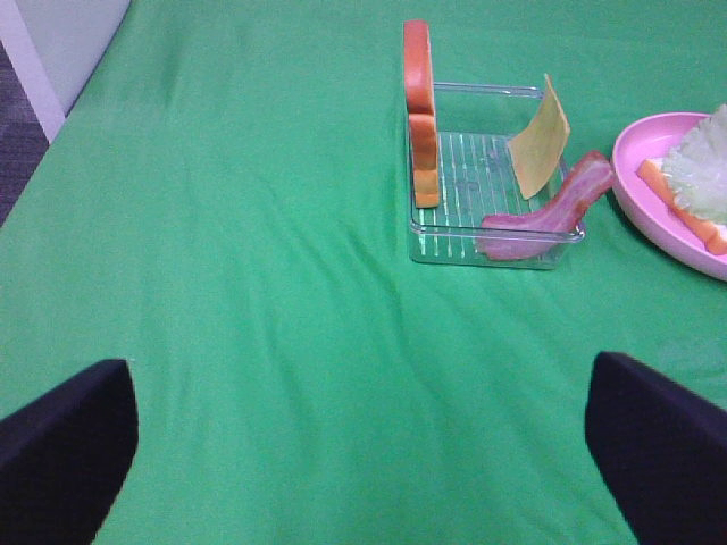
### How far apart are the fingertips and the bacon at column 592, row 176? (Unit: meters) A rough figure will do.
0.36

